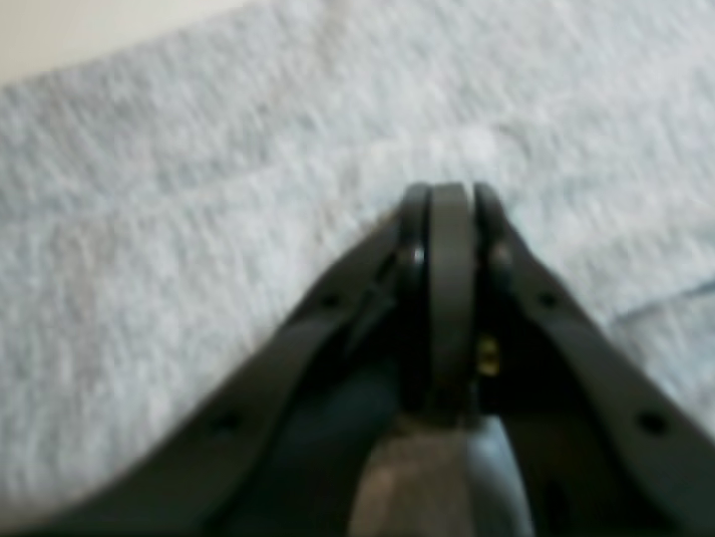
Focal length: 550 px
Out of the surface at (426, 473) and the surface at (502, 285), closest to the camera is the surface at (502, 285).
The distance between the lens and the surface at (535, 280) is 3.5 inches.
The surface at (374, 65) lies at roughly 5.4 inches from the camera.
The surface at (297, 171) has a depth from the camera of 5.5 inches.
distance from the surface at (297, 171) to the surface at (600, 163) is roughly 2.9 inches
